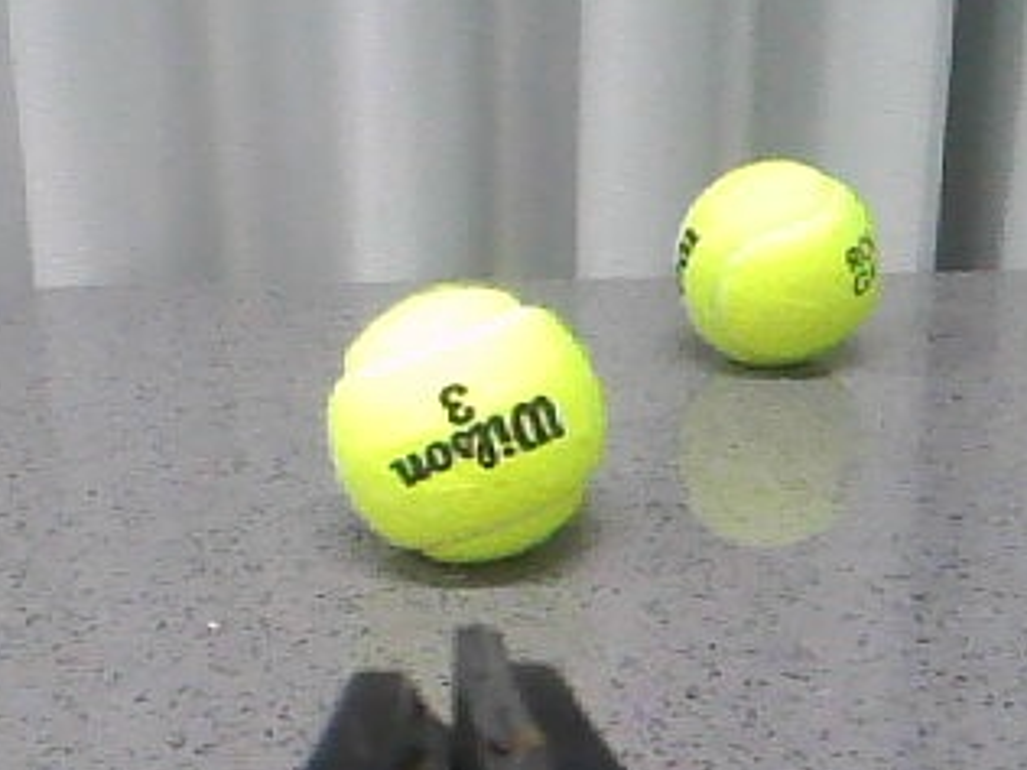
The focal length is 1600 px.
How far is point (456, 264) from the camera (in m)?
0.662
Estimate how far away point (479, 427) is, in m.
0.358
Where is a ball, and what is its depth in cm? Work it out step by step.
Pixel: (466, 414)
Endpoints: (420, 550), (512, 296)
Size in pixels = √((512 − 420)² + (550 − 296)²) = 270 px
Real size ≈ 6.4 cm
Distance from the camera = focal length × real size ÷ size in pixels = 1600 × 6.4 ÷ 270 = 37.9 cm
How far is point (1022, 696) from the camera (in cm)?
32.5
